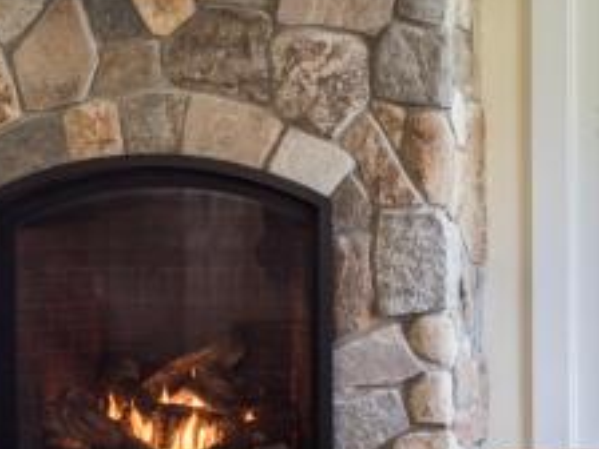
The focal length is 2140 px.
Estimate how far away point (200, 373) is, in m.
5.246
